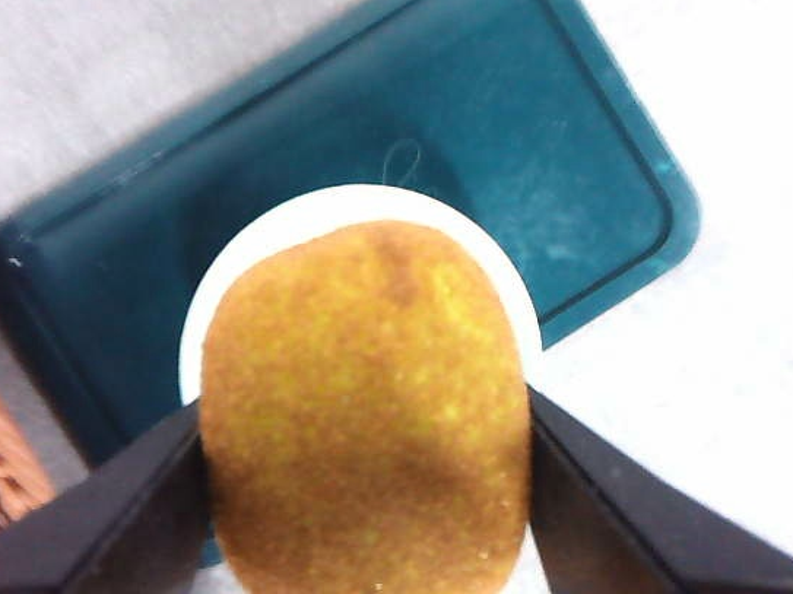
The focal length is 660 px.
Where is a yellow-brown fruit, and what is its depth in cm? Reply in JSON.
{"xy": [368, 406], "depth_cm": 9.7}
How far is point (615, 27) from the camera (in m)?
0.293
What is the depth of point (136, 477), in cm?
9.0
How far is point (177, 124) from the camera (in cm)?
28.0
